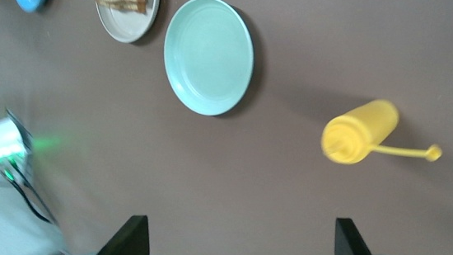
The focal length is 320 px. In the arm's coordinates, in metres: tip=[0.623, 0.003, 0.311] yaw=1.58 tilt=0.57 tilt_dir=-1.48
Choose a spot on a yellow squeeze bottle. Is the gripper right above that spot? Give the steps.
Yellow squeeze bottle: at (354, 134)
Going straight down, the gripper lands at: (345, 148)
Offset right in the image: about 0.007 m
Offset up in the image: about 0.015 m
Image right, in the arm's axes = (cos(yaw), sin(yaw)) = (cos(1.58), sin(1.58)) = (-0.009, 1.000)
Image up, in the arm's axes = (-sin(yaw), cos(yaw)) = (-1.000, -0.009)
Move = offset right * image right + offset up * image up = 0.007 * (-0.009, 1.000) + 0.015 * (-1.000, -0.009) = (-0.015, 0.007) m
Goal = tip + move = (0.623, 0.003) + (-0.015, 0.007) = (0.608, 0.010) m
Distance to move = sqrt((-0.015)^2 + 0.007^2) = 0.017 m
Lined up (within 0.02 m)? 0.017 < 0.02, so yes
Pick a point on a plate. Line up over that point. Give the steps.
Plate: at (209, 55)
Going straight down, the gripper lands at: (345, 148)
Offset right in the image: about -0.293 m
Offset up in the image: about 0.089 m
Image right, in the arm's axes = (cos(yaw), sin(yaw)) = (cos(1.58), sin(1.58)) = (-0.009, 1.000)
Image up, in the arm's axes = (-sin(yaw), cos(yaw)) = (-1.000, -0.009)
Move = offset right * image right + offset up * image up = -0.293 * (-0.009, 1.000) + 0.089 * (-1.000, -0.009) = (-0.086, -0.294) m
Goal = tip + move = (0.623, 0.003) + (-0.086, -0.294) = (0.537, -0.291) m
Distance to move = sqrt((-0.086)^2 + (-0.294)^2) = 0.306 m
Lined up to begin with (within 0.02 m)? 0.306 >= 0.02, so no
